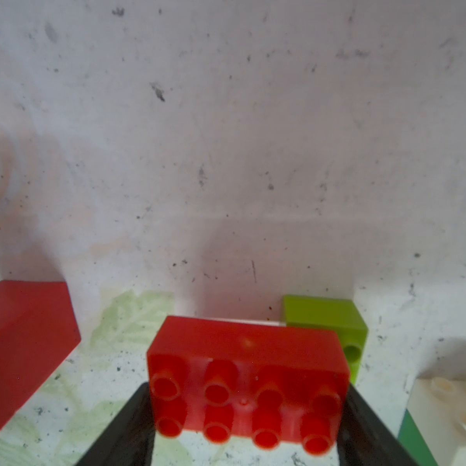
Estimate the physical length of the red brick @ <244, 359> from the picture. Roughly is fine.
About 0.06 m
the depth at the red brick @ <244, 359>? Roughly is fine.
About 0.08 m
